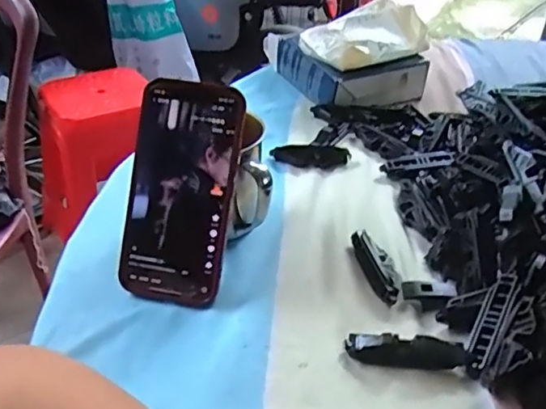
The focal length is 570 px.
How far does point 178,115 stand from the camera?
422 mm

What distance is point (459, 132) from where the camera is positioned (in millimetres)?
611

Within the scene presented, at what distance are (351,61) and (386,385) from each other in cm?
42.2

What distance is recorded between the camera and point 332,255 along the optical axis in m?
0.48

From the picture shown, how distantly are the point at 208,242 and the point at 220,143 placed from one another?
7.3 cm

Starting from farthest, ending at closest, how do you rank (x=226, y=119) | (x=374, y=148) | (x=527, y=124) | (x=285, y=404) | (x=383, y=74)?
(x=383, y=74)
(x=374, y=148)
(x=527, y=124)
(x=226, y=119)
(x=285, y=404)

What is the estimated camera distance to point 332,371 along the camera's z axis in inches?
14.88

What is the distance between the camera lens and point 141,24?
217.2cm

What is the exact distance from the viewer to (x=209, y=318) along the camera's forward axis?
0.41 metres

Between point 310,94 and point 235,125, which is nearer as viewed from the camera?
point 235,125

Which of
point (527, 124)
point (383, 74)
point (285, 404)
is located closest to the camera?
point (285, 404)

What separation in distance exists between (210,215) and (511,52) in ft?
2.26

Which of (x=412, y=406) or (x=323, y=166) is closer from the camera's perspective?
(x=412, y=406)

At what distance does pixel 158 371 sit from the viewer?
14.74 inches

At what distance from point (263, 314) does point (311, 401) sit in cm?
7.9

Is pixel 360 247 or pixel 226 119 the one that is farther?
pixel 360 247

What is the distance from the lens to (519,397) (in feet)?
1.17

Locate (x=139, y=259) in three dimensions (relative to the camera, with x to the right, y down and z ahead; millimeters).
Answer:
(-101, 42, 428)

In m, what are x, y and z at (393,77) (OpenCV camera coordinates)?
(0.147, -0.156, 0.701)

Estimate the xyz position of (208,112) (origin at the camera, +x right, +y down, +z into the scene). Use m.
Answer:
(-0.047, -0.067, 0.418)

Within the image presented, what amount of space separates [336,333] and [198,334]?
98 millimetres

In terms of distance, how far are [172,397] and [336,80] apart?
1.449 feet

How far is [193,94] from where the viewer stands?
424mm
